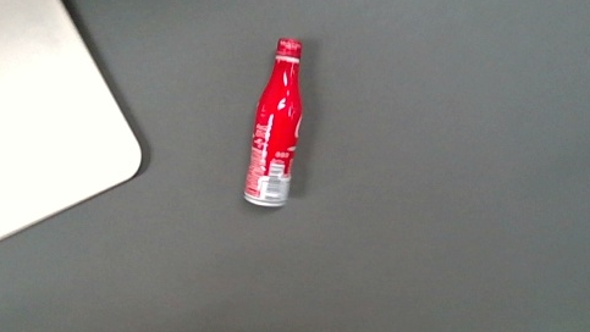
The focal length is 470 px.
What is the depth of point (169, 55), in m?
0.53
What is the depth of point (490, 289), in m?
0.62
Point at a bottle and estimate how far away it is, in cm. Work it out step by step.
Position in the image: (277, 116)
Edge pixels: (264, 206), (290, 39)
Size in pixels = sqrt((290 - 264)**2 + (206 - 39)**2) = 169 px
Physical size ~ 18.4 cm
Distance = focal length * physical size / size in pixels = 470 * 18.4 / 169 = 51.2 cm
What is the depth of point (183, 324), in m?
0.63
